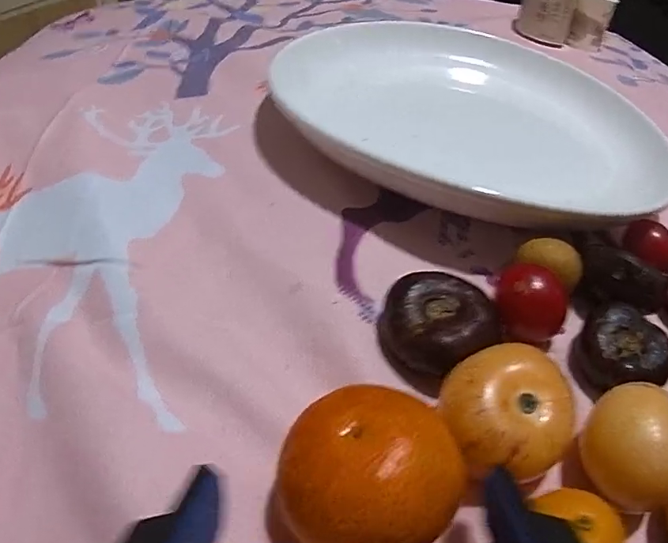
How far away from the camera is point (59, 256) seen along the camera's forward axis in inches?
7.41

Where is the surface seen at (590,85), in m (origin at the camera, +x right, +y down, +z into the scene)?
(0.196, -0.154, 0.324)

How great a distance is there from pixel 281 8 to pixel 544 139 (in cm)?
36.7

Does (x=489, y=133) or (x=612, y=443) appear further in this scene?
(x=489, y=133)

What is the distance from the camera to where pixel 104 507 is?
11.3cm

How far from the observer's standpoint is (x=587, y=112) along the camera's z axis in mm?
319

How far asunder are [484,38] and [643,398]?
33.6cm

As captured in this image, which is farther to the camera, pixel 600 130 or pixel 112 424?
pixel 600 130

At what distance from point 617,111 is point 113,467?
373mm

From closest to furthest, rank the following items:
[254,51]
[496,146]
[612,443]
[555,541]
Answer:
[555,541], [612,443], [496,146], [254,51]

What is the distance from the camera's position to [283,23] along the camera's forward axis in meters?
0.467

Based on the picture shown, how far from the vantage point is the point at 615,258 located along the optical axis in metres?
0.174

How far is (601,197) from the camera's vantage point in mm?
246

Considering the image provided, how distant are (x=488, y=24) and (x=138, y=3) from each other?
0.448 metres

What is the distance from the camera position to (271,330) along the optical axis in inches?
6.68

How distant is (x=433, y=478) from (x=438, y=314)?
0.068 m

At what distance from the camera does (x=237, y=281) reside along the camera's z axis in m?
0.186

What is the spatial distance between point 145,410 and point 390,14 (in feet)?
1.687

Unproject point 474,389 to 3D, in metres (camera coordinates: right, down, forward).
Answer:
(0.039, 0.032, 0.128)

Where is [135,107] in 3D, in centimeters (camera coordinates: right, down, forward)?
(-13.5, -11.7, 30.4)

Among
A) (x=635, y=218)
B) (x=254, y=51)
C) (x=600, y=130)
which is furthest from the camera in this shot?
(x=254, y=51)

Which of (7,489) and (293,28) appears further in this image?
(293,28)

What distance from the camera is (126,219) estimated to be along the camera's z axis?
0.680 ft
